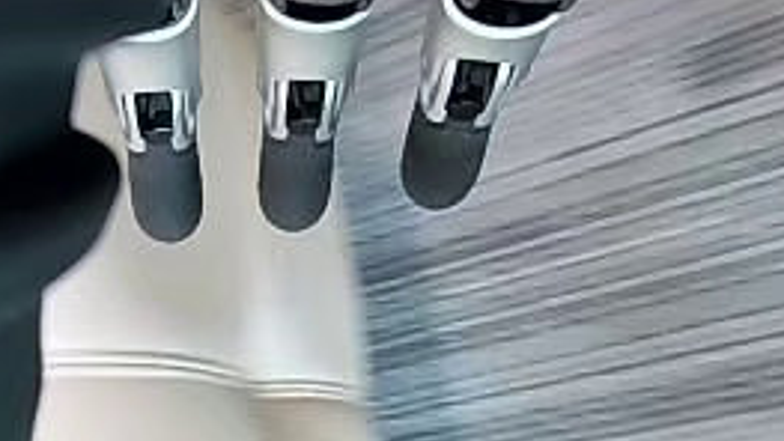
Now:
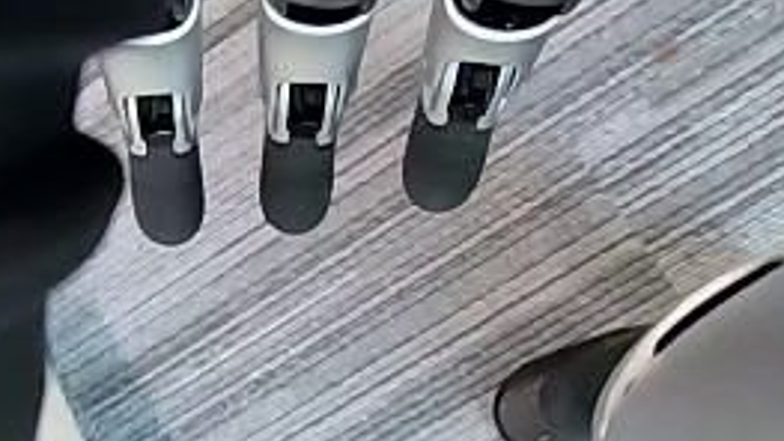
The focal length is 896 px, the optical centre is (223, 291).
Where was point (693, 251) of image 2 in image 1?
out of view
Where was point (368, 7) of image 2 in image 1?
on the gripper
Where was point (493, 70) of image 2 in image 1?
on the gripper
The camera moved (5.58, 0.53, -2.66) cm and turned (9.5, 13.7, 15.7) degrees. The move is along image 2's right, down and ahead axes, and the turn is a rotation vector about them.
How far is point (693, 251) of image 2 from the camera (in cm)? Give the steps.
Match in image 1: out of view, so can't triangulate
Estimated depth ≈ 53.9 cm
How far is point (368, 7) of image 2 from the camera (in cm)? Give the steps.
Match in image 1: it moves with the camera, so can't triangulate
Estimated depth ≈ 14.7 cm
